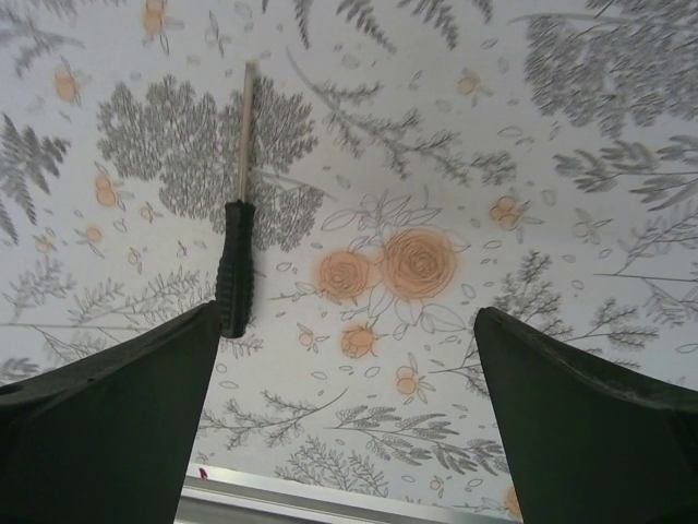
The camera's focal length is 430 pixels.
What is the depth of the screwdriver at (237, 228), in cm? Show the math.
Actual span ≈ 14.5 cm
Edges: (230, 338), (250, 61)
Apparent span = √((250 - 230)² + (338 - 61)²) = 278 px
Depth = focal length · actual span / apparent span = 430 · 14.5 / 278 = 22.4 cm
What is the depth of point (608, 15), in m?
0.198
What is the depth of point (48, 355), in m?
0.265
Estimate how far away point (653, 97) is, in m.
0.203
